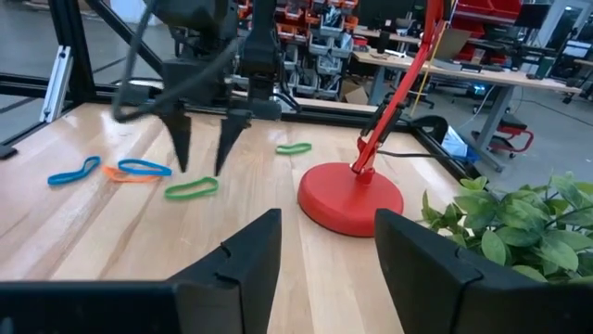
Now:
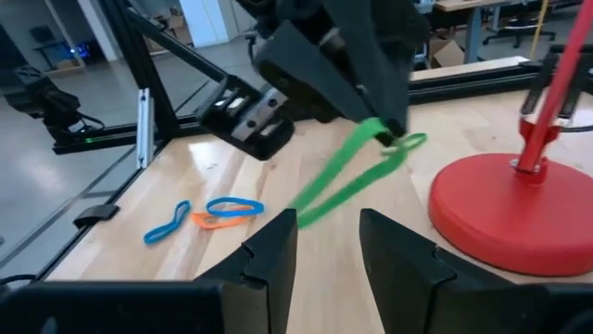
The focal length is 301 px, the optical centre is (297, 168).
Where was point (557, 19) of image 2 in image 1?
[436, 93]
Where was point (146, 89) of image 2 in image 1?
[68, 47]
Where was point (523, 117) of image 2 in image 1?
[360, 137]
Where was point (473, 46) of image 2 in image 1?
[374, 95]
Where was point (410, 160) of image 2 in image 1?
[295, 159]
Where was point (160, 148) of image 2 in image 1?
[70, 108]
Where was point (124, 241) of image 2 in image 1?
[23, 180]
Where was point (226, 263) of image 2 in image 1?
on the gripper
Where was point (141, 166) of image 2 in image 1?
[45, 119]
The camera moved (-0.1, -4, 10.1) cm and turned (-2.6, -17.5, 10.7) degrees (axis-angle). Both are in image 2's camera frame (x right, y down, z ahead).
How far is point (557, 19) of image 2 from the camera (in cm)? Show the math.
Same point in image 1: (436, 93)
Lens distortion: small
Without the rotation = (436, 93) rotated by (2.6, 17.5, -10.7) degrees = (550, 20)
Shift in x = 550 - 557 = -7 px, too small to triangulate
Depth ≈ 312.2 cm
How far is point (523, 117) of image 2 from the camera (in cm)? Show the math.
Same point in image 1: (360, 137)
Lens distortion: small
Without the rotation = (360, 137) rotated by (2.6, 17.5, -10.7) degrees = (457, 97)
Shift in x = 457 - 523 = -66 px
Pixels from centre = 457 - 297 = 160 px
Depth = (focal length · move right - pixels from centre · move ahead) / shift = (301 · (-0.1) - 160 · 10.1) / (-66) = (-30.1 - 1616) / (-66) = -1646.1 / (-66) = 24.9 cm
